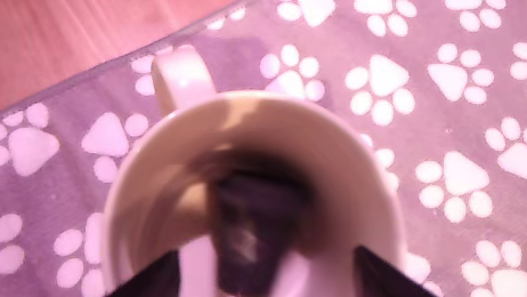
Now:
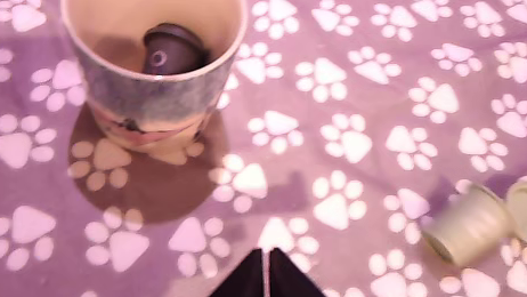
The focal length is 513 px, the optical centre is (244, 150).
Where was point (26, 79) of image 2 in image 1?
[48, 253]
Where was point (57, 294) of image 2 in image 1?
out of view
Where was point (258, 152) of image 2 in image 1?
out of view
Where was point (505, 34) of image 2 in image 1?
out of view
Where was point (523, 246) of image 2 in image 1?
out of view
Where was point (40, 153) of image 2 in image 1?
out of view
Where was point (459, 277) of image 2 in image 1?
out of view
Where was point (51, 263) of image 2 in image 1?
out of view
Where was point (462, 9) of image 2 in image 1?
out of view
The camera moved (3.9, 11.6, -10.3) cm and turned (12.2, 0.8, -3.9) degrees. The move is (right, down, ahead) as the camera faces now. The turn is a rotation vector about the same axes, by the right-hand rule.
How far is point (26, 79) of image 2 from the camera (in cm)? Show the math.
Same point in image 1: (48, 253)
Lens distortion: small
With the camera's turn undone = (48, 253) rotated by (-12.2, -0.8, 3.9) degrees = (15, 359)
Shift in y = 359 − 79 = 280 px
Pixels from centre = 359 − 150 = 209 px
Depth = (focal length × move down − pixels from centre × move ahead) ÷ shift = (513 × 11.6 − 209 × (-10.3)) ÷ 280 = (5950.8 − (-2152.7)) ÷ 280 = 8103.5 ÷ 280 = 28.9 cm
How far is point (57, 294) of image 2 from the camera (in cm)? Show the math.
Same point in image 1: out of view, so can't triangulate
Depth by eye ≈ 24.0 cm
